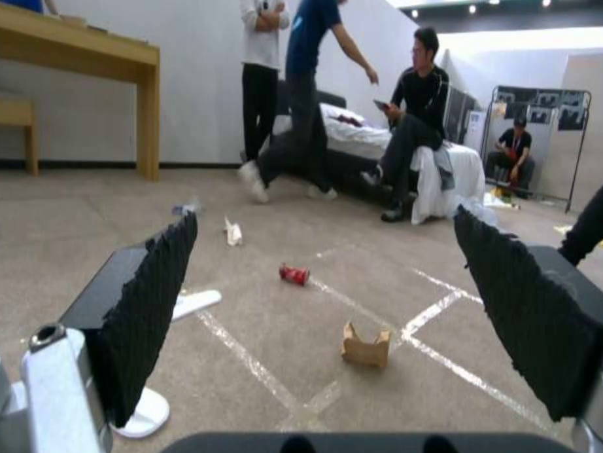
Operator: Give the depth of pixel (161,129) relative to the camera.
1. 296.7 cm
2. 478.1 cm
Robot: 1
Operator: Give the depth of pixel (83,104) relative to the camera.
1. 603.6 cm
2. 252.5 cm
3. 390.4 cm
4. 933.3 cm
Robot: 2
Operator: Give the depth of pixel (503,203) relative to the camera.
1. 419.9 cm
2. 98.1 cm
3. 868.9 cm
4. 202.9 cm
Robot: 1
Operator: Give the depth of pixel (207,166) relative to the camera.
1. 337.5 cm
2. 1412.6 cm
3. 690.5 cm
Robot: 1
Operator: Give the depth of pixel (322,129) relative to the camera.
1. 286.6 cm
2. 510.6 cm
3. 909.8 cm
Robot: 1
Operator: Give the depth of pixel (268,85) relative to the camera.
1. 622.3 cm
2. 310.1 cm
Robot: 2
